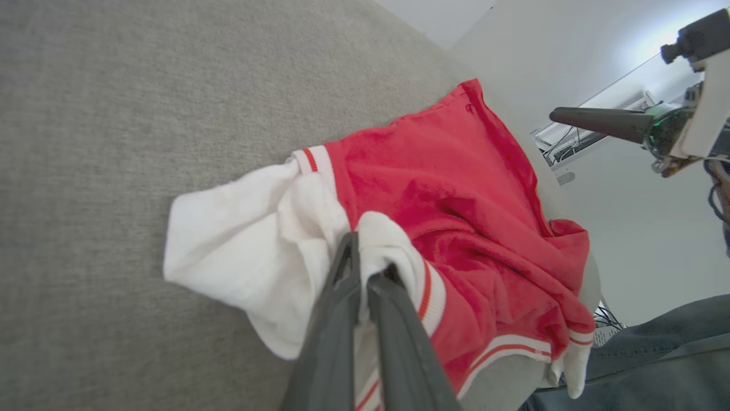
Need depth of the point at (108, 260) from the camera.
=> 8.7 cm
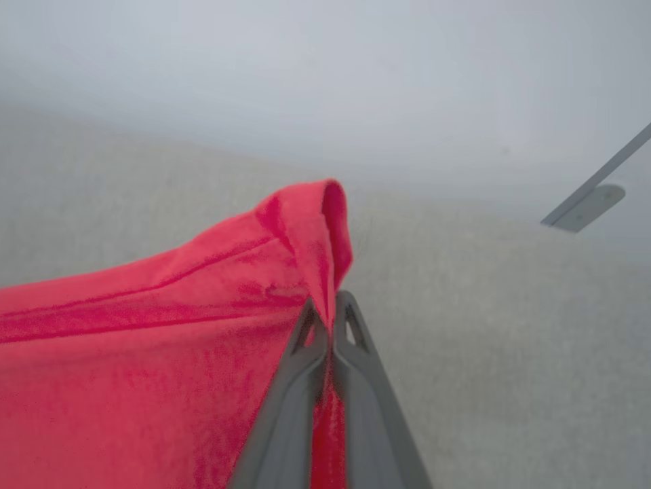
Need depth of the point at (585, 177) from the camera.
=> 37.5 cm
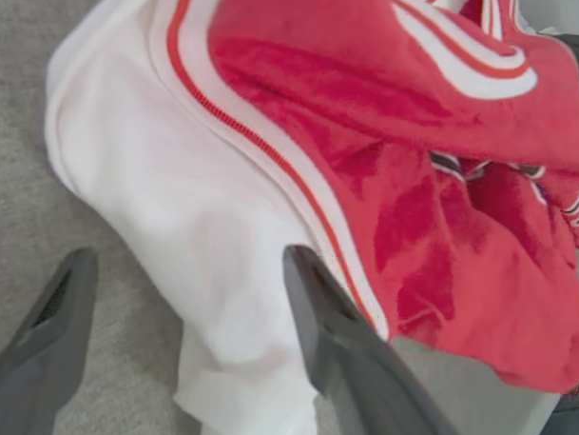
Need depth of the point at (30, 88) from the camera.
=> 11.0 cm
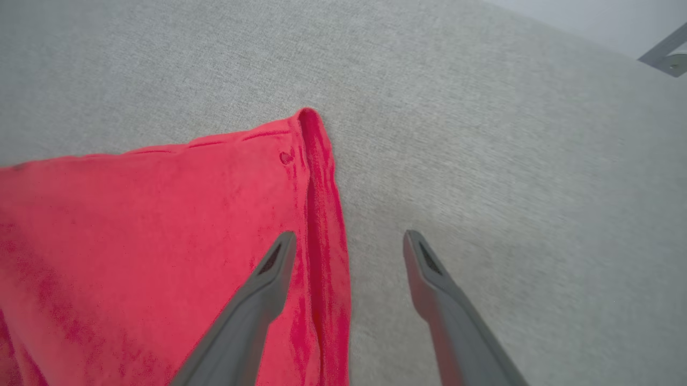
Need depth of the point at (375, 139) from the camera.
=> 18.5 cm
